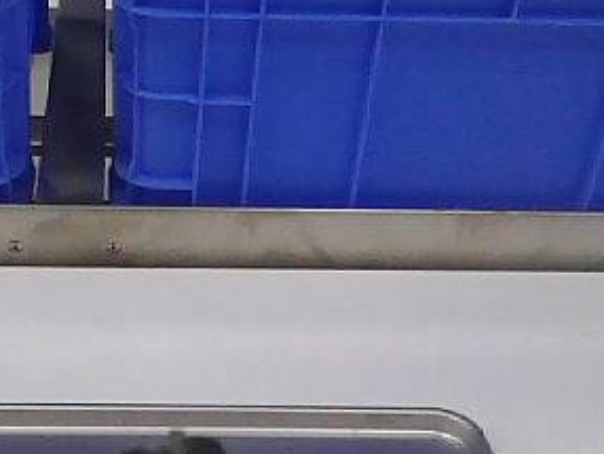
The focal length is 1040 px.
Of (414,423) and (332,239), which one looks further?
(332,239)

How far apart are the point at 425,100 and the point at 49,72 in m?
0.292

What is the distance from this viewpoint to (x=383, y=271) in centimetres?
62.7

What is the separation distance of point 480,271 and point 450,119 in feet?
0.319

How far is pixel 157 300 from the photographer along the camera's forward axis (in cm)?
56.0

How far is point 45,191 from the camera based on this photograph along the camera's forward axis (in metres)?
0.593

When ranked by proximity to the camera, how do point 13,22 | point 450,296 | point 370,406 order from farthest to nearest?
point 450,296 → point 13,22 → point 370,406

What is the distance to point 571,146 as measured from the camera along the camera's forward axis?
61.8cm

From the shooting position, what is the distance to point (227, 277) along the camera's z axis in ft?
1.946

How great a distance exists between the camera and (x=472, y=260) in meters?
0.638

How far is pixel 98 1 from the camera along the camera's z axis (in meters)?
0.872

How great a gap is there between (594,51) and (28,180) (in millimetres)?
320

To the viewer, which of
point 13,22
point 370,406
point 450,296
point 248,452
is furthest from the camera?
point 450,296

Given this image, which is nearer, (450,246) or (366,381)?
(366,381)

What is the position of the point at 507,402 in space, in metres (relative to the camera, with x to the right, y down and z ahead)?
(0.095, 0.082, 0.506)

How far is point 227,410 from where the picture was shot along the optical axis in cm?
45.7

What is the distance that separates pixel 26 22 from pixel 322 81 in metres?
0.165

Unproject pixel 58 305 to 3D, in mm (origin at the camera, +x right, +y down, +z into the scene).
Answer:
(-130, 42, 544)

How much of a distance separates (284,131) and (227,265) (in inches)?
3.43

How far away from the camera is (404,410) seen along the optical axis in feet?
1.545

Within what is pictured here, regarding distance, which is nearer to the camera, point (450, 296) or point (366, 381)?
point (366, 381)

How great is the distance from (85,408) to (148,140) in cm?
18.8

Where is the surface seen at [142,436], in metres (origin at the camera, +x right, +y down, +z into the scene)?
(-0.069, 0.091, 0.445)
